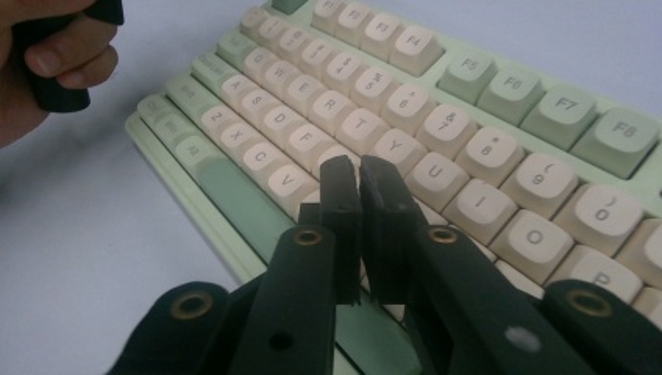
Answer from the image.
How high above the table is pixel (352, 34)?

around 3.5 centimetres

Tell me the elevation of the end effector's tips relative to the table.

around 4.0 centimetres

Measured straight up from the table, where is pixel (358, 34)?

around 3.5 centimetres

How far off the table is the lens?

around 14.0 centimetres

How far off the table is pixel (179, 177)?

around 2.2 centimetres

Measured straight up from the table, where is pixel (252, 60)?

around 3.1 centimetres

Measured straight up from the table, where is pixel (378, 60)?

around 3.0 centimetres

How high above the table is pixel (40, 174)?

around 0.0 centimetres

